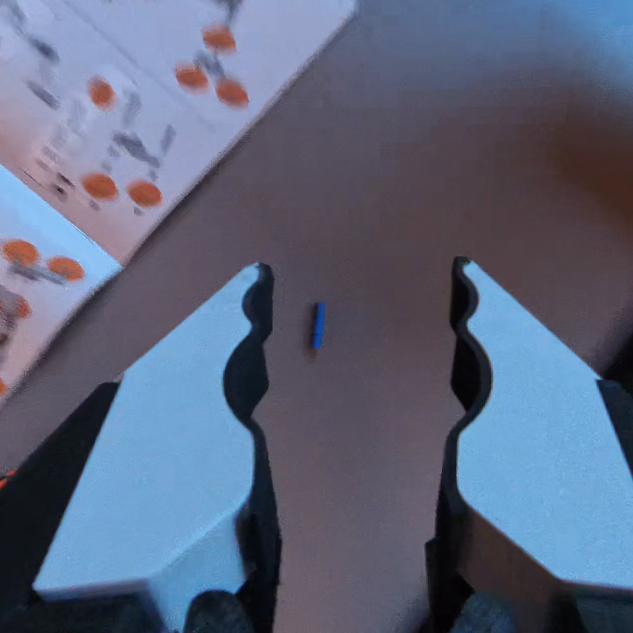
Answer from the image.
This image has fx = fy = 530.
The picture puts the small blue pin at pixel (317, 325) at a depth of 283 millimeters.
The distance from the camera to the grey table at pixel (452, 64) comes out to 284 millimeters.
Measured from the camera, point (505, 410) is 84 millimeters away.
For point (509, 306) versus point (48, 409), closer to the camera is point (509, 306).
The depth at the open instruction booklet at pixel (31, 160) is 277 millimeters.
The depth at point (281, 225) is 286 millimeters.
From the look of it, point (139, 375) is 98 millimeters from the camera.
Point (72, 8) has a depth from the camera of 276 millimeters.
